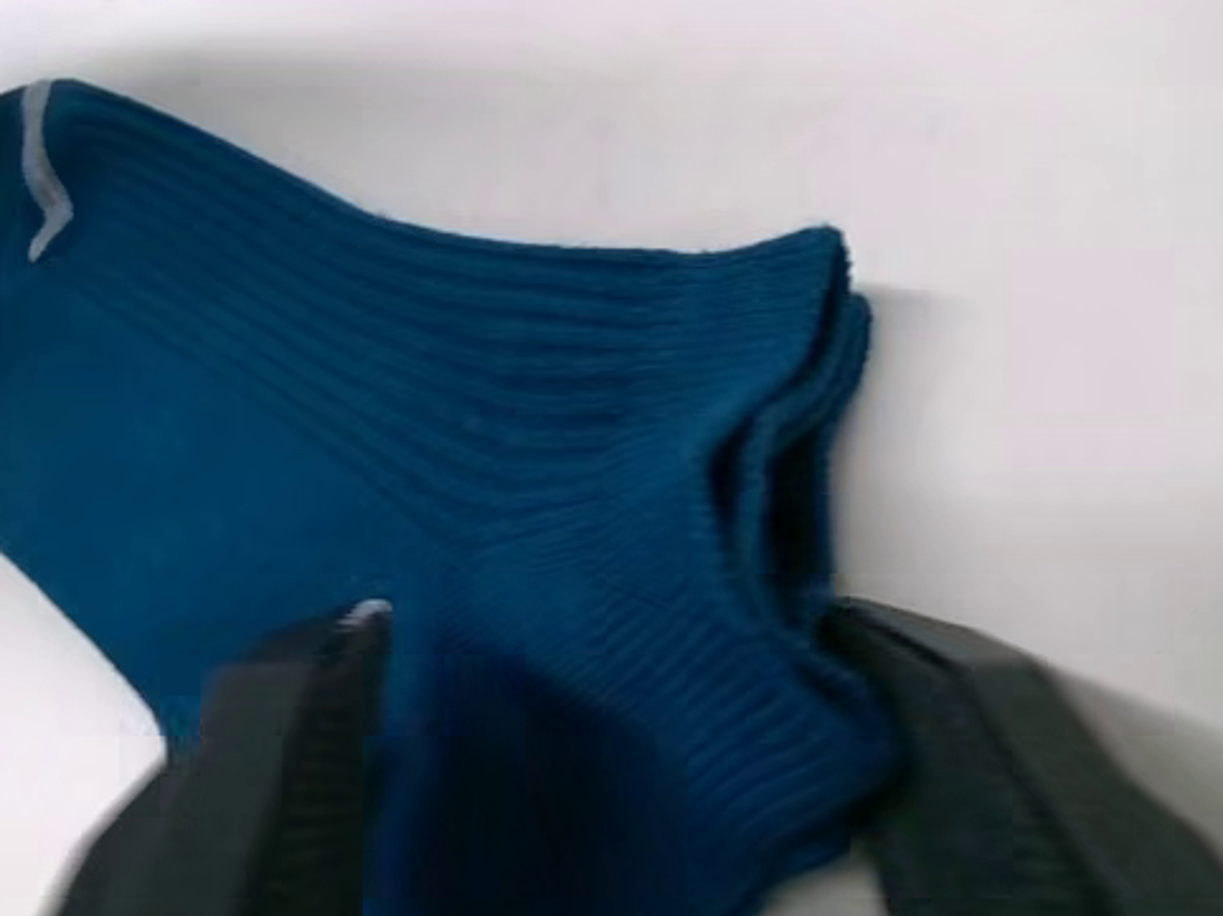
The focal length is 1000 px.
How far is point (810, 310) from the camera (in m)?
0.106
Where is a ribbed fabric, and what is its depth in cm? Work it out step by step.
Location: (252, 407)
Edge pixels: (132, 681), (730, 252)
Apparent size = sqrt((730 - 132)**2 + (681 - 252)**2) = 736 px
Physical size ~ 10.1 cm
Distance from the camera = focal length * physical size / apparent size = 1000 * 10.1 / 736 = 13.7 cm
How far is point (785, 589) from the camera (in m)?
0.096
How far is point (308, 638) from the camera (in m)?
0.084
